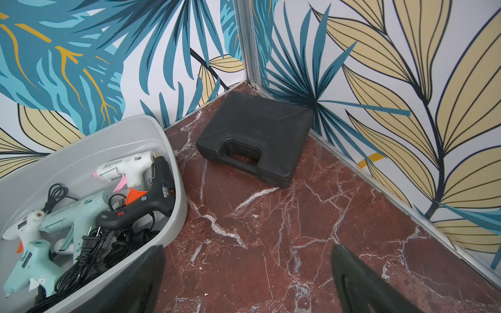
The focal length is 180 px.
end effector to the black case at [256, 127] axial: 33 centimetres
fingertip distance (the black glue gun): 34 centimetres
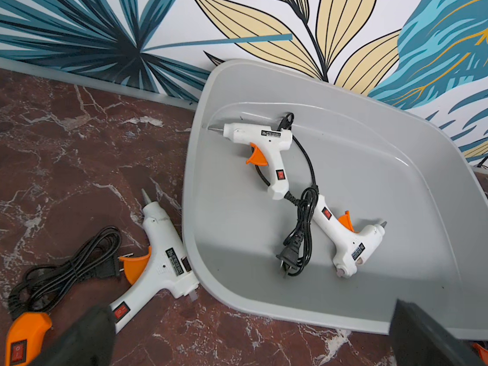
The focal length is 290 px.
end effector to the small white glue gun at [269, 141] axial: 32 centimetres
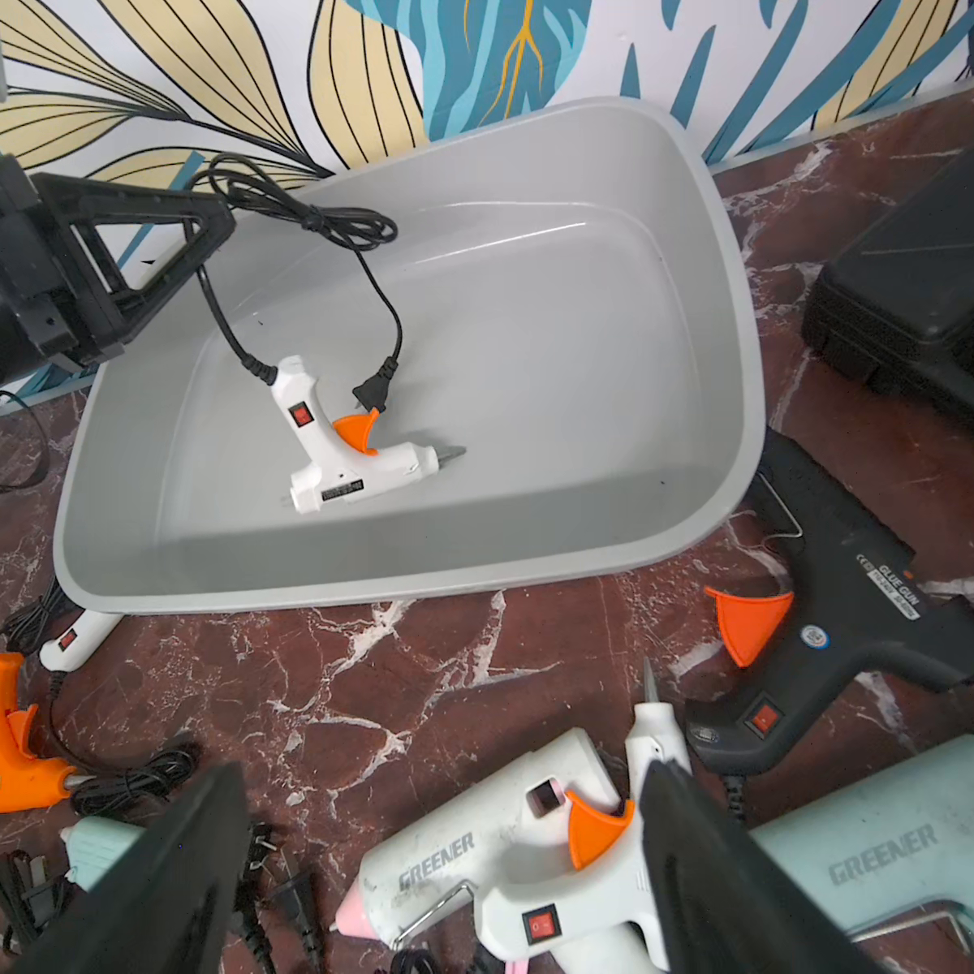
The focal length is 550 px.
end effector to the white hot melt glue gun at [351, 471] axial: 25 centimetres
